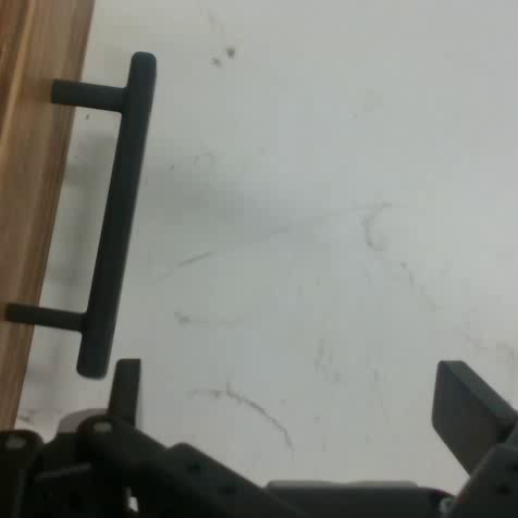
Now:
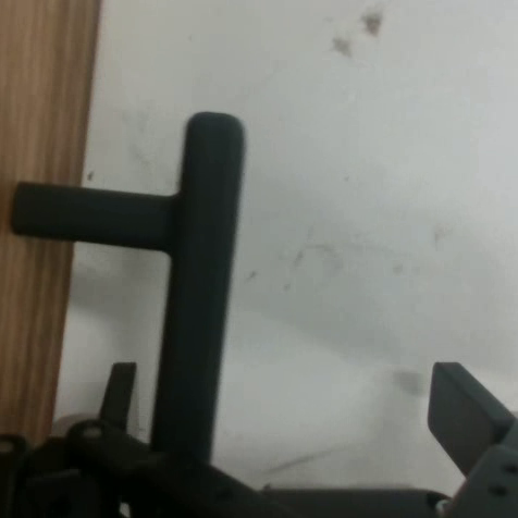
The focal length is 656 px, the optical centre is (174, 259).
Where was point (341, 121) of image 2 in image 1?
[217, 96]
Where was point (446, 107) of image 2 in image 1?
[266, 92]
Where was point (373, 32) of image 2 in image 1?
[232, 57]
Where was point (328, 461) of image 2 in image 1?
[209, 259]
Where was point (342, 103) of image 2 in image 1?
[217, 88]
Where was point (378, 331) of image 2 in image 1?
[234, 194]
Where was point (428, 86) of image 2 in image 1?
[258, 82]
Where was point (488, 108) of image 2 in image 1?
[285, 93]
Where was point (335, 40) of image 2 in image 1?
[214, 60]
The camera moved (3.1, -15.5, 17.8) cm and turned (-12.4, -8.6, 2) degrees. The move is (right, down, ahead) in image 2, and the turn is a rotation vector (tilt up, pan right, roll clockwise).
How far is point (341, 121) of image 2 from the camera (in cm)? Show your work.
In image 1: (217, 96)
Lens distortion: small
Corrected for the turn = (217, 96) rotated by (12.4, 8.6, -2) degrees = (317, -75)
Parallax in y = -75 - 121 = -196 px
Pixels from centre = -75 - 259 = -334 px
Depth = (focal length · move down - pixels from centre · move ahead) / parallax = (656 · (-15.5) - (-334) · 17.8) / (-196) = (-10168 - (-5945.2)) / (-196) = -4222.8 / (-196) = 21.5 cm
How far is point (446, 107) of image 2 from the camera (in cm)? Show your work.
In image 1: (266, 92)
Lens distortion: small
Corrected for the turn = (266, 92) rotated by (12.4, 8.6, -2) degrees = (373, -85)
Parallax in y = -85 - 107 = -192 px
Pixels from centre = -85 - 259 = -344 px
Depth = (focal length · move down - pixels from centre · move ahead) / parallax = (656 · (-15.5) - (-344) · 17.8) / (-192) = (-10168 - (-6123.2)) / (-192) = -4044.8 / (-192) = 21.1 cm
